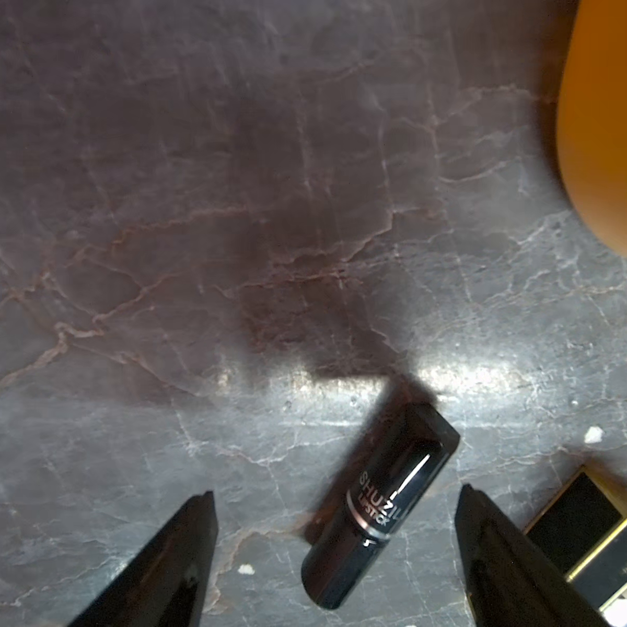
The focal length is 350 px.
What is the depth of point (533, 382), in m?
0.121
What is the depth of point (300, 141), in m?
0.095
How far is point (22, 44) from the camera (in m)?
0.086
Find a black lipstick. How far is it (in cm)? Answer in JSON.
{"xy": [419, 445], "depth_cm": 10.6}
